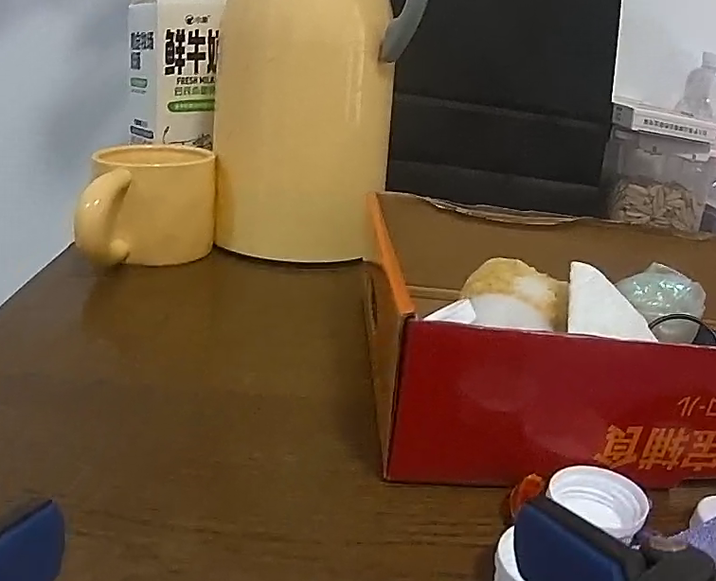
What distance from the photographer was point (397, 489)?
0.900 ft

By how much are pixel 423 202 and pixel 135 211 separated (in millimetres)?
201

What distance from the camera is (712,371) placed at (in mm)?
259

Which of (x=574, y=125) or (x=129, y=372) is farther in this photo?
(x=574, y=125)

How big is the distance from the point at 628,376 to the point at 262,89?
0.34m

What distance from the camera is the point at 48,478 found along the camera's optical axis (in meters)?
0.25

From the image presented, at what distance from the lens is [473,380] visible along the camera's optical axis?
0.843 feet

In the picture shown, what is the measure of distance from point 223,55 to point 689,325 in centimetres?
37.5

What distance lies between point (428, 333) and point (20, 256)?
69.7 cm

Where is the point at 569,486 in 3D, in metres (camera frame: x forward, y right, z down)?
(0.253, 0.081, 0.073)

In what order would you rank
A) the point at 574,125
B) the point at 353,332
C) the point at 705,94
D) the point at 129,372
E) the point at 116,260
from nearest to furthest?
the point at 129,372
the point at 353,332
the point at 116,260
the point at 574,125
the point at 705,94

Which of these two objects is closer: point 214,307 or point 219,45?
point 214,307

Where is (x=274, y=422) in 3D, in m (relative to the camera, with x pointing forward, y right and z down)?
(0.313, -0.037, 0.059)

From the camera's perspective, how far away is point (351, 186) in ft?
1.72

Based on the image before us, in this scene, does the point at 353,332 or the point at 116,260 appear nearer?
the point at 353,332

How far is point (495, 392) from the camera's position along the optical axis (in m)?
0.26

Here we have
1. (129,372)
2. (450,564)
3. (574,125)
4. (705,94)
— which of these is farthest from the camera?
(705,94)

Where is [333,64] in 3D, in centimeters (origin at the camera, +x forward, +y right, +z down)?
(48.9, -1.5, -16.2)

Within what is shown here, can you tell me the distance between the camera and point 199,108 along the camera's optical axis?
57.5 centimetres

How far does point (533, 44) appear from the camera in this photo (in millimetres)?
624

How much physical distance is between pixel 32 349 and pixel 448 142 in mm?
430

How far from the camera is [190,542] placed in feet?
0.76

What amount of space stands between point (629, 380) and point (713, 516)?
6.9 centimetres
